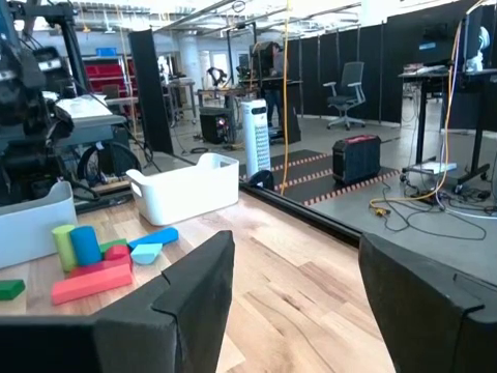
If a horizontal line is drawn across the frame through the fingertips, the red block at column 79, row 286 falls below it.
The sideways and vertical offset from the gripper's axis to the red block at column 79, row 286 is 24.2 cm left and 20.2 cm down.
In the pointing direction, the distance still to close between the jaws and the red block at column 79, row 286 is 24.6 cm.
